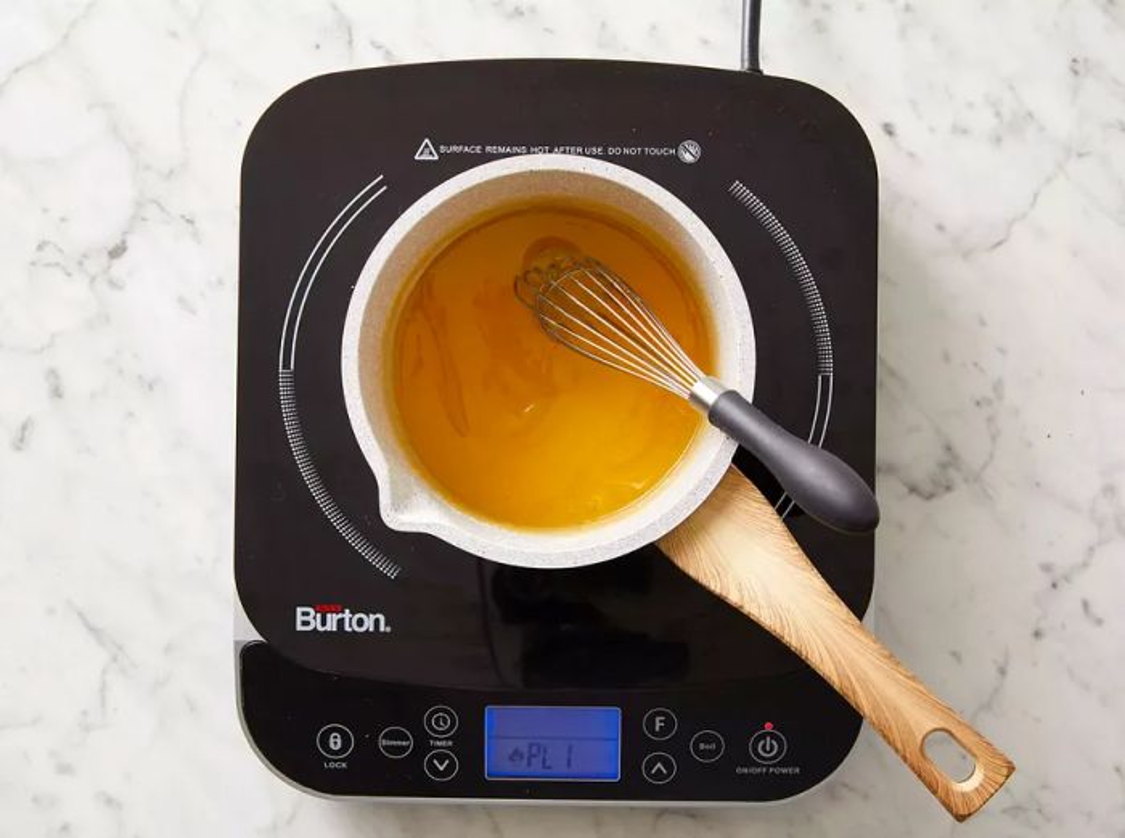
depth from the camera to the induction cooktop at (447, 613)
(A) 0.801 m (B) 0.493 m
A
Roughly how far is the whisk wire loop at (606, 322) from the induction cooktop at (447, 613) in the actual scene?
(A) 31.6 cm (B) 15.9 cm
B
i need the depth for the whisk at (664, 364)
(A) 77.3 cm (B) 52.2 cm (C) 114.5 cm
A
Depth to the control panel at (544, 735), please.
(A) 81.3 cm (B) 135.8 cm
A
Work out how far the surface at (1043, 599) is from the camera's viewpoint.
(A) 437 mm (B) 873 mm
B
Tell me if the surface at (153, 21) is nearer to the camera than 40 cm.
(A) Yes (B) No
B
